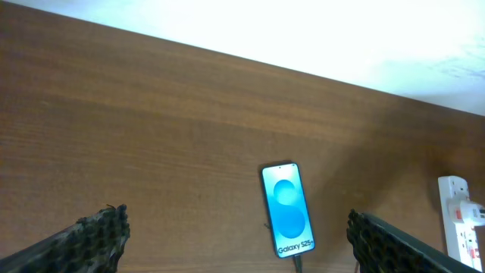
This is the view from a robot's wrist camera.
What lateral offset separates the phone seen at <293, 240> from the gripper's fingertips?
Right: 8.9 centimeters.
up or down in the cam view to aim at the phone seen at <293, 240>
Down.
How much does the wrist need to advance for the fingertips to be even with the phone seen at <293, 240>?
23.8 centimeters.
